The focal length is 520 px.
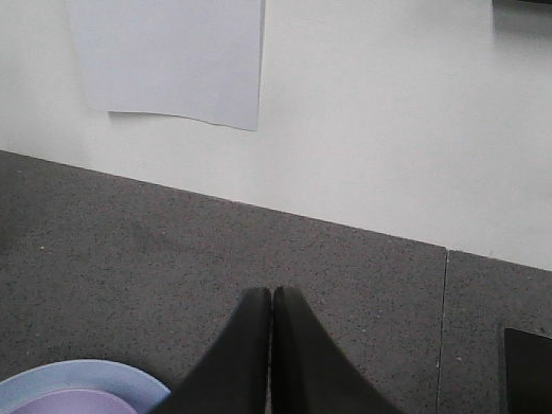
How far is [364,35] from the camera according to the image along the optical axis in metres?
0.506

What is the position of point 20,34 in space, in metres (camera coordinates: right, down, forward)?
(-0.308, -0.209, 0.634)

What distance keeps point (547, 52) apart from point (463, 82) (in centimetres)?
7.3

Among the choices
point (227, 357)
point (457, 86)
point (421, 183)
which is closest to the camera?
point (227, 357)

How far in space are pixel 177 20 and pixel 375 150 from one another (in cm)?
25.3

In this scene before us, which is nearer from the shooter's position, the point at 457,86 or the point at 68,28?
the point at 457,86

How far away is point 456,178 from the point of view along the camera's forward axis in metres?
0.567

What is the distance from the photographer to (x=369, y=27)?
0.500 meters

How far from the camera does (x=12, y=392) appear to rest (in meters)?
0.448

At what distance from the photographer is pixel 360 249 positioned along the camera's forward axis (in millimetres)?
624

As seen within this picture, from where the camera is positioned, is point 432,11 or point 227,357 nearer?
point 227,357

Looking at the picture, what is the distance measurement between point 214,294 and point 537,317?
1.102 ft

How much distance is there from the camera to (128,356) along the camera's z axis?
503 mm

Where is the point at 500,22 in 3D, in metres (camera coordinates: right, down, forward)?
(0.198, -0.163, 0.463)

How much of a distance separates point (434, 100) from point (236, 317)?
47.1 centimetres

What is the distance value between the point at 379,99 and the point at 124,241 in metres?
0.337

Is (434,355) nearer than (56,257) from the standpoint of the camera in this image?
Yes

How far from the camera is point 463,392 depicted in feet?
1.582

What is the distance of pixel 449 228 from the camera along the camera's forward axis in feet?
2.001

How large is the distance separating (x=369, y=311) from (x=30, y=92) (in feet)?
1.670

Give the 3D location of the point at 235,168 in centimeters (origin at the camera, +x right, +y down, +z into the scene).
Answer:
(-5.0, -4.8, 65.7)

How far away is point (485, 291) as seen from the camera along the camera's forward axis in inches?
22.65

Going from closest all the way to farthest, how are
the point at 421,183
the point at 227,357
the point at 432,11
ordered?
the point at 227,357 → the point at 432,11 → the point at 421,183
